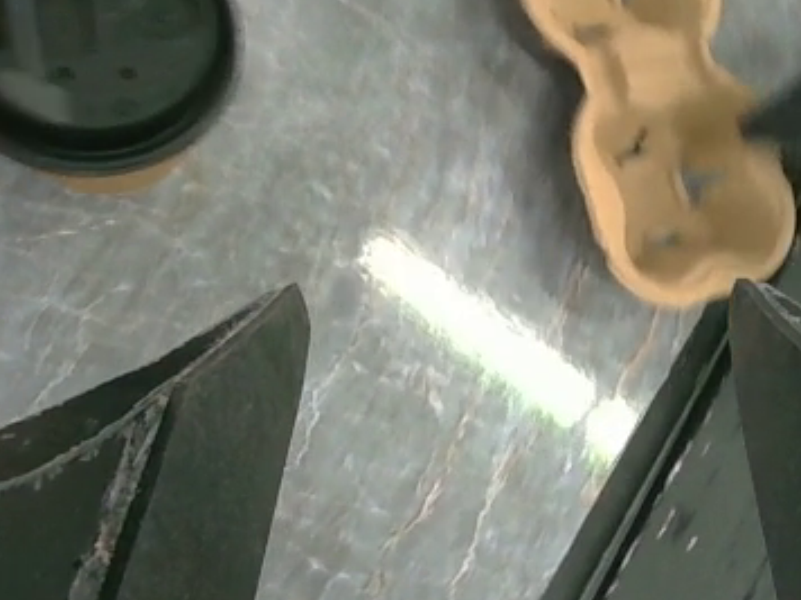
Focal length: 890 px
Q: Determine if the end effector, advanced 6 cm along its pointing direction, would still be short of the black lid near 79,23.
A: yes
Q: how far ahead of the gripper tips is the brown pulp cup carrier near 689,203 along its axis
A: 0.195 m
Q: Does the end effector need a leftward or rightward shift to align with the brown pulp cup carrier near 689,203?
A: right
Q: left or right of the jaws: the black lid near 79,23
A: left
